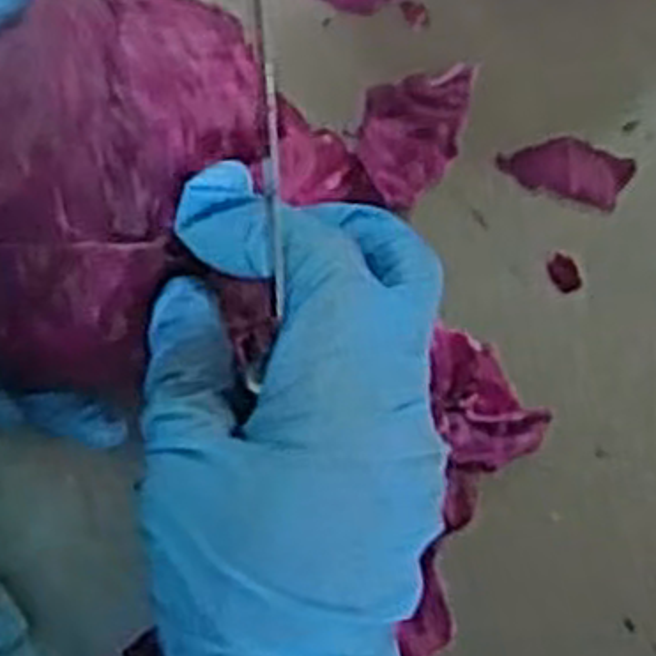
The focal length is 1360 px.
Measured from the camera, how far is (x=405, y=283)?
12.96 inches

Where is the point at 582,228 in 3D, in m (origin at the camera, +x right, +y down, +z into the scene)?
(0.086, -0.034, 0.463)

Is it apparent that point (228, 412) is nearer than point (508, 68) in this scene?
Yes

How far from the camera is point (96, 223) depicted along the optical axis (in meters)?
0.335

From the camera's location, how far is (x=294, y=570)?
297 mm

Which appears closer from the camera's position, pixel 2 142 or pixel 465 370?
pixel 2 142

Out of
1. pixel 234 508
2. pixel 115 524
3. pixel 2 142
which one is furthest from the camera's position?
pixel 115 524

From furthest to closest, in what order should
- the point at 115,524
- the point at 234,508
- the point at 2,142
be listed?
the point at 115,524 → the point at 2,142 → the point at 234,508

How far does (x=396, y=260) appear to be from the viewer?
330mm

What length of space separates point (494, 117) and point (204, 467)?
20.5 centimetres

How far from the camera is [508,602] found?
1.462 ft

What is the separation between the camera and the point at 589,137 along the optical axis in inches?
18.28

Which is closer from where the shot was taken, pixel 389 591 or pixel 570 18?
pixel 389 591

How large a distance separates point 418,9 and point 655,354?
14.1 centimetres

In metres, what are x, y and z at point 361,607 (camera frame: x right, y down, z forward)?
(0.007, 0.062, 0.306)

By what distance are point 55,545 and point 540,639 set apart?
6.23 inches

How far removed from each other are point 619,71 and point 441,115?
0.064 m

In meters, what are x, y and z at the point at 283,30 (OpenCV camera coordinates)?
(-0.015, -0.102, 0.461)

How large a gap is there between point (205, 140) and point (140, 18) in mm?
36

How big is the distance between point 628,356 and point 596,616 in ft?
0.277

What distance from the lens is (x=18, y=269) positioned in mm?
337

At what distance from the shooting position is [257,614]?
29.7 centimetres

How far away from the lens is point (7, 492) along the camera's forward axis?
1.451ft
